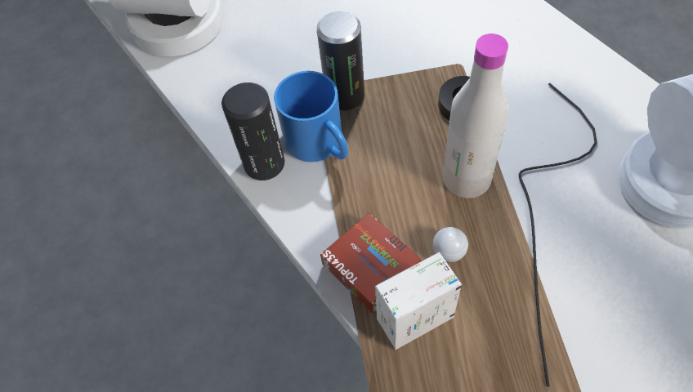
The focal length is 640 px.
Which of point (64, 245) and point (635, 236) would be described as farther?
point (64, 245)

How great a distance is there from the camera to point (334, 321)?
156.7cm

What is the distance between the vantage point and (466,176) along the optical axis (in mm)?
746

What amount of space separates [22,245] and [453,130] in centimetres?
144.1

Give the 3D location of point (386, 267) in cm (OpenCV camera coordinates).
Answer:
(4.5, 7.9, 71.4)

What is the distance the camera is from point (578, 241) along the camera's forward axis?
0.749 m

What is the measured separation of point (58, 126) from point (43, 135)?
5.0 cm

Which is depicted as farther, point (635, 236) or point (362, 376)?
point (362, 376)

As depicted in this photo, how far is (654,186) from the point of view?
0.740m

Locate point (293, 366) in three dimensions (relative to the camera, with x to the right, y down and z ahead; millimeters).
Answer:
(-124, 401, 1517)

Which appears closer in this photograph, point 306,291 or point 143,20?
point 143,20

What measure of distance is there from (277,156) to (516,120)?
31.6 cm

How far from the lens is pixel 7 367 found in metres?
1.556

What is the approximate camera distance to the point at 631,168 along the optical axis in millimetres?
755

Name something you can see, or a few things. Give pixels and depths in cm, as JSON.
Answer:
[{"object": "can", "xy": [342, 56], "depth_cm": 77.1}, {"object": "box", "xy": [417, 300], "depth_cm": 62.2}]

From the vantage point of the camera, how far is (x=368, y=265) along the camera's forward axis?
0.717 meters

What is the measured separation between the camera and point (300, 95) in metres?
0.823

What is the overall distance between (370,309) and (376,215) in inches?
4.86
